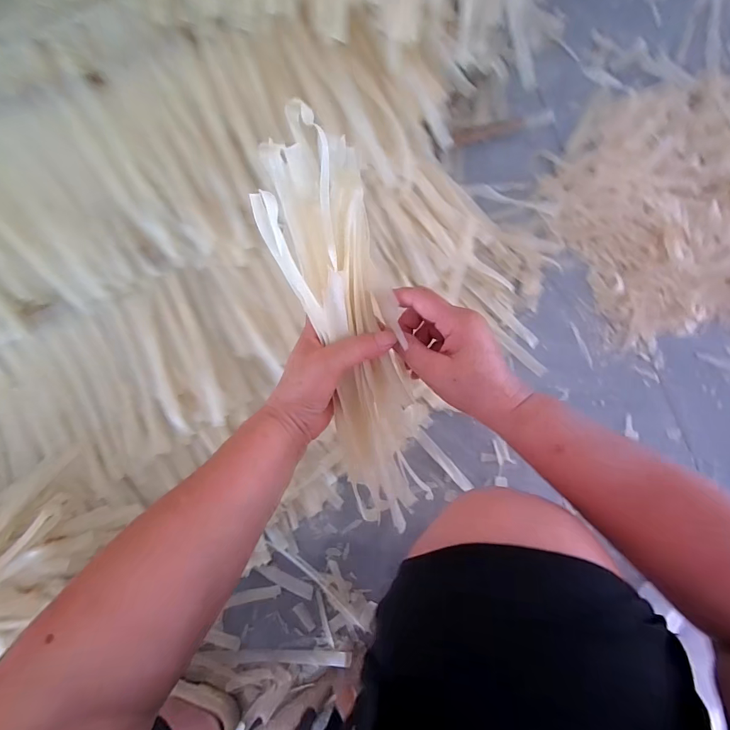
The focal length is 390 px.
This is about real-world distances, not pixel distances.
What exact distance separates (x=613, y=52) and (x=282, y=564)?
3.235 feet

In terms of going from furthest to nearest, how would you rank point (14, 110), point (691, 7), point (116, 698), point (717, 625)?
point (691, 7) → point (14, 110) → point (717, 625) → point (116, 698)

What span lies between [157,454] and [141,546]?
1.332 feet

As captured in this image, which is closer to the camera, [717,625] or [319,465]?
[717,625]

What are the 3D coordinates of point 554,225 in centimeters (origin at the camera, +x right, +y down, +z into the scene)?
(29.5, -21.8, 60.3)

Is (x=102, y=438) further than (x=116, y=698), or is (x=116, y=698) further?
(x=102, y=438)

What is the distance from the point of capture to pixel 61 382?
622 millimetres

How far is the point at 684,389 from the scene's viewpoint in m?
0.57

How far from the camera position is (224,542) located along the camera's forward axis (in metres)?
0.26

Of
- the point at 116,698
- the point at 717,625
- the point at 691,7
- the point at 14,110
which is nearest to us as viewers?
the point at 116,698

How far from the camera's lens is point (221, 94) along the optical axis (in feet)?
1.80

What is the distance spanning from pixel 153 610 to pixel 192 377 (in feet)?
1.40

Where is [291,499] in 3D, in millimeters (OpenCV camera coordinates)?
(-113, 206, 590)

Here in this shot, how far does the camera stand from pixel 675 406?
566mm

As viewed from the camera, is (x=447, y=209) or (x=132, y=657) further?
(x=447, y=209)

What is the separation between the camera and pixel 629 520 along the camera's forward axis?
248 millimetres

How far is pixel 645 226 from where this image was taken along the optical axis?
561 mm

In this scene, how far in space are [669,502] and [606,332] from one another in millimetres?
411

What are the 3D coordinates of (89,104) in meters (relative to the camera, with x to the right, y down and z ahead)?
(-0.382, -0.361, 0.535)

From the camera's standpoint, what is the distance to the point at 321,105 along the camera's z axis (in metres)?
0.55

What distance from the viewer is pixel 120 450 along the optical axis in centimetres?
62.0

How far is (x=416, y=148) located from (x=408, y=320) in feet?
1.14

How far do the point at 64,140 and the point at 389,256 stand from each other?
480 mm
